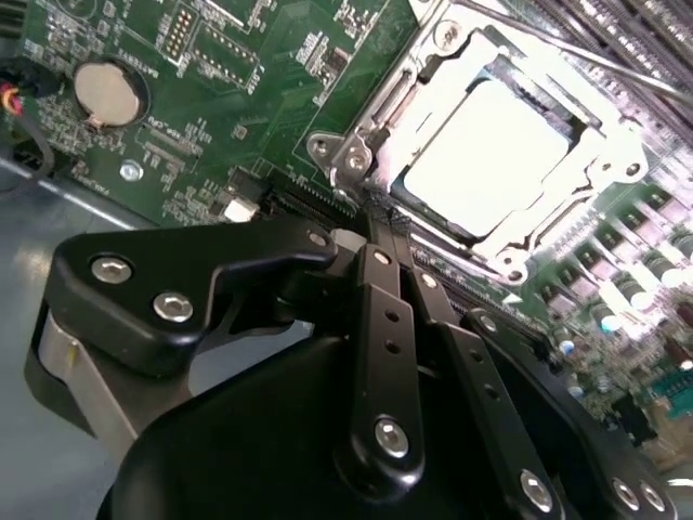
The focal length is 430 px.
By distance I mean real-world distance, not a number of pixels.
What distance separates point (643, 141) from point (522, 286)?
0.221 feet

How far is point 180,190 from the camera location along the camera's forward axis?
160 mm

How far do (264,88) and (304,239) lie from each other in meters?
0.060

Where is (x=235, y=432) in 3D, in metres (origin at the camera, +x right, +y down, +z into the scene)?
(-0.015, 0.025, 0.061)

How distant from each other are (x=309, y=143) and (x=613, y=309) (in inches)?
5.62

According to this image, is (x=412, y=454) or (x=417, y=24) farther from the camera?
(x=417, y=24)

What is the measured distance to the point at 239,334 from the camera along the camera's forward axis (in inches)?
3.98

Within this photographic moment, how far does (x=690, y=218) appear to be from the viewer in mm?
158

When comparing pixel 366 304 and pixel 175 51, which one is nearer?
pixel 366 304

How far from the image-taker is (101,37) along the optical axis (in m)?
0.132

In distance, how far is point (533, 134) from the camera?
0.444 feet

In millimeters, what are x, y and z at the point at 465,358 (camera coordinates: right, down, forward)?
(25, 21, 89)

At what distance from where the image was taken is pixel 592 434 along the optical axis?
0.289ft

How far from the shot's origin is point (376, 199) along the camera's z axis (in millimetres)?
155

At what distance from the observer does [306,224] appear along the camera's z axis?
0.118m

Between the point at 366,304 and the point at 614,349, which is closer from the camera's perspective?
the point at 366,304

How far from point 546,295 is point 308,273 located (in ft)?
0.383

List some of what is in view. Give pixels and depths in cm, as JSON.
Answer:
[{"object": "point", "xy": [375, 222], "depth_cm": 14.5}]
